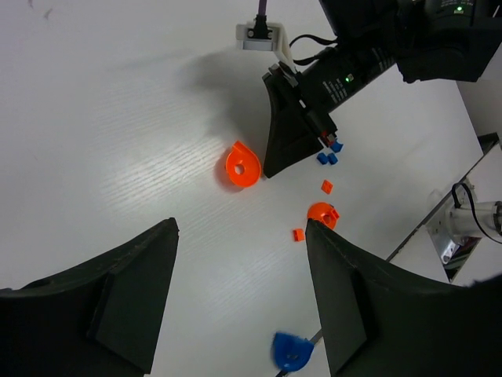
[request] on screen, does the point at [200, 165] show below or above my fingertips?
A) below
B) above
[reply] B
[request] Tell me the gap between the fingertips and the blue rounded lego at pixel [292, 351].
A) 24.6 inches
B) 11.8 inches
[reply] B
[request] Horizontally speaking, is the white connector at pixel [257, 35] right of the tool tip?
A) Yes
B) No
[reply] A
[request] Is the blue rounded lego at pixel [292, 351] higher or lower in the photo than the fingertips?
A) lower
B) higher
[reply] A
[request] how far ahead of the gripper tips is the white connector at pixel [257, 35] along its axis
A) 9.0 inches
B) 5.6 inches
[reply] A
